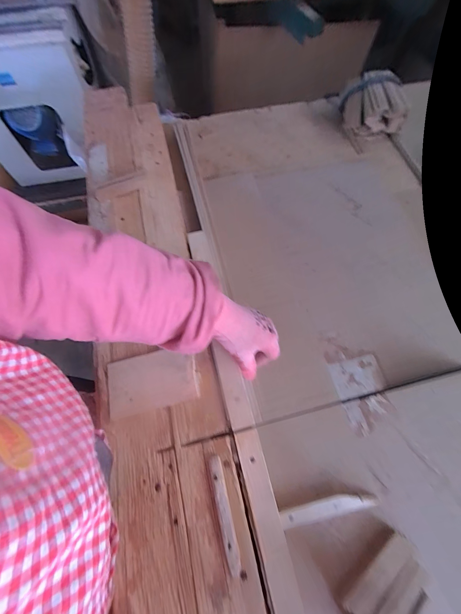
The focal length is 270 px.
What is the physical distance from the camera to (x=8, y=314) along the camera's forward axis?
0.657 ft

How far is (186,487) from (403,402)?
34.4cm

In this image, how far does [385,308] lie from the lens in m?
0.487

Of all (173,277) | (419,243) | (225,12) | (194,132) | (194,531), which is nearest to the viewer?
(173,277)

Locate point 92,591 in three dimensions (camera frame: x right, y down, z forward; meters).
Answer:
(-0.085, 0.176, 0.165)

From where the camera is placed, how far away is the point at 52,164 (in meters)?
1.295

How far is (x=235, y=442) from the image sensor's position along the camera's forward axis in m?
0.355

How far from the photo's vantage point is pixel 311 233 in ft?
1.778

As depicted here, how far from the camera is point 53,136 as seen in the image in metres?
1.193

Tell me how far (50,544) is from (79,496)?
0.028m

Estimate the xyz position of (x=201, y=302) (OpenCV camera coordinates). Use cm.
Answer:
(-3.2, -0.5, 29.4)

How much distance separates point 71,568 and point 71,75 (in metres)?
1.459

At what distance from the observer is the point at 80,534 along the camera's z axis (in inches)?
6.50

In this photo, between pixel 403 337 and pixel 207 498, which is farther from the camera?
pixel 403 337

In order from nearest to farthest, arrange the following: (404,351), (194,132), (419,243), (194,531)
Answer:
1. (194,531)
2. (404,351)
3. (419,243)
4. (194,132)

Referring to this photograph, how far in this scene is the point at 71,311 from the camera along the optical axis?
0.233m

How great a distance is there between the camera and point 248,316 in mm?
353

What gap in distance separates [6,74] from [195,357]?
1.333 m

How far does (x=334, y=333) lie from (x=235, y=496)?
28.6 cm

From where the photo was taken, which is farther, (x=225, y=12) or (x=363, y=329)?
(x=225, y=12)

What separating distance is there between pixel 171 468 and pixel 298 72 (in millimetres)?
1773

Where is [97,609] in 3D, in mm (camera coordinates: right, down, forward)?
(-85, 194, 172)

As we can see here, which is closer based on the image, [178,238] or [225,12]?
[178,238]
